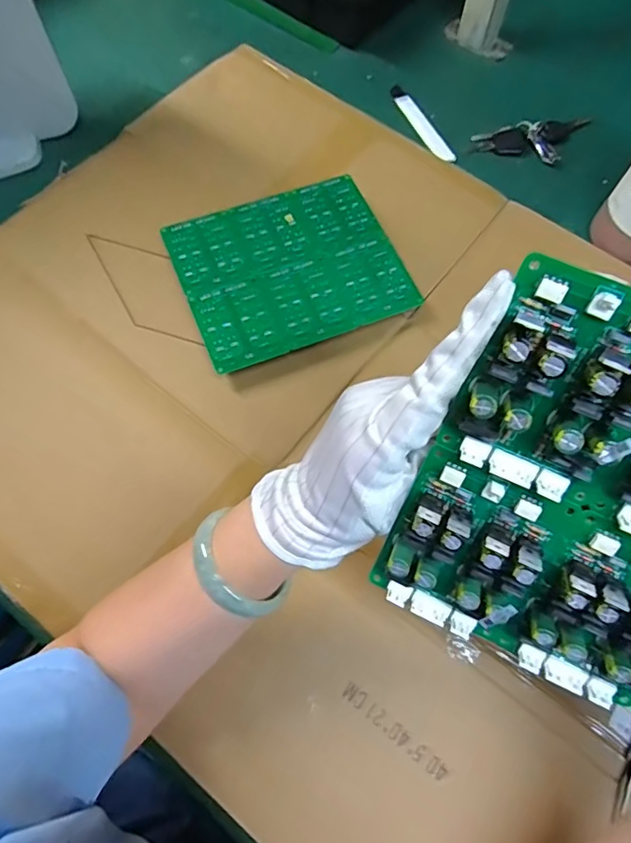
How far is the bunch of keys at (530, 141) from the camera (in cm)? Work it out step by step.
Edges: (468, 149), (591, 122)
Physical size across the line of sight ~ 15.3 cm
Size in pixels = sqrt((591 - 468)**2 + (149 - 122)**2) = 126 px
Focal length ~ 510 px
Depth = focal length * physical size / size in pixels = 510 * 15.3 / 126 = 61.9 cm
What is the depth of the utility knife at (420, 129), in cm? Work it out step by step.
Edges: (392, 87), (450, 163)
Physical size across the line of sight ~ 11.8 cm
Size in pixels = sqrt((450 - 392)**2 + (163 - 87)**2) = 96 px
Depth = focal length * physical size / size in pixels = 510 * 11.8 / 96 = 62.7 cm
